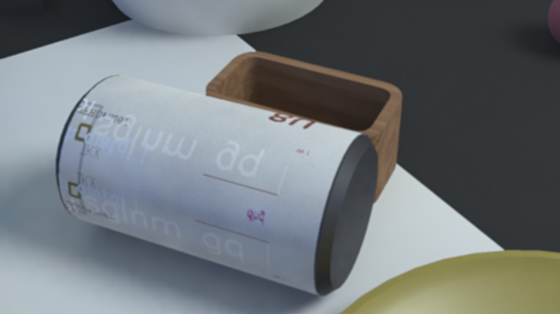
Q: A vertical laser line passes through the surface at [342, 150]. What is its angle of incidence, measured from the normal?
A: Roughly 2 degrees
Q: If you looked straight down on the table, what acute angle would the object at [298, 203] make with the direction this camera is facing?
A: Roughly 66 degrees
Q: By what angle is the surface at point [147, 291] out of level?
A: Roughly 0 degrees
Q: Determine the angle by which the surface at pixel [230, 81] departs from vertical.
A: Roughly 1 degree
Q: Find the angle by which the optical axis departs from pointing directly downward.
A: Roughly 51 degrees
